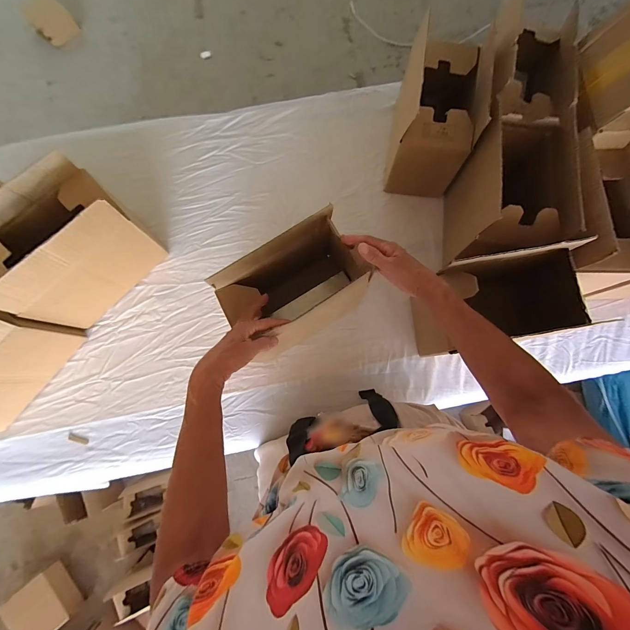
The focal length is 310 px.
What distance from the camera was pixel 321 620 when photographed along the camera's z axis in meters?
0.169

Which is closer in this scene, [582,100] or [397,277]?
[397,277]

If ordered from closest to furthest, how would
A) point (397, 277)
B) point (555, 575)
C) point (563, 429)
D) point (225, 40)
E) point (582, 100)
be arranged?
point (555, 575), point (563, 429), point (397, 277), point (582, 100), point (225, 40)

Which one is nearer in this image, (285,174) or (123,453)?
(123,453)

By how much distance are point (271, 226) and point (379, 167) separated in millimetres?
291

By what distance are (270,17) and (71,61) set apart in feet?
3.531

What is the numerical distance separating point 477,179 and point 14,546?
1.879m

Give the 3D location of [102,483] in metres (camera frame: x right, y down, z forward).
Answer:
(-0.694, 0.553, 1.036)

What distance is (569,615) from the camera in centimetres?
13.8

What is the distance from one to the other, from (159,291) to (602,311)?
95.7cm

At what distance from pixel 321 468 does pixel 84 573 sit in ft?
4.564

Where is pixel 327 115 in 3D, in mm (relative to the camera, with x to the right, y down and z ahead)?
(32, -496, 764)

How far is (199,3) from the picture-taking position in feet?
5.670

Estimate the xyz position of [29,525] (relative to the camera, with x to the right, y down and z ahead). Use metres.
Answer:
(-1.071, 0.789, 1.198)

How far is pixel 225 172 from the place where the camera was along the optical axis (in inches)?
28.57

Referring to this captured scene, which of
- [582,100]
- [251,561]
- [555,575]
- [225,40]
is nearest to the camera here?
[555,575]

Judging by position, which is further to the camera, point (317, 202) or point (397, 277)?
point (317, 202)

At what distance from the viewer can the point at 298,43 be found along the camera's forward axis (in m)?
1.679

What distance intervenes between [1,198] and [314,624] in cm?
66.6

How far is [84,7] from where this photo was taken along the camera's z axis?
176.0 cm

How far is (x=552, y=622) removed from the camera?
13.7 centimetres

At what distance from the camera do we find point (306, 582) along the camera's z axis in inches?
7.68

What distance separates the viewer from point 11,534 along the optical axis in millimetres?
1171
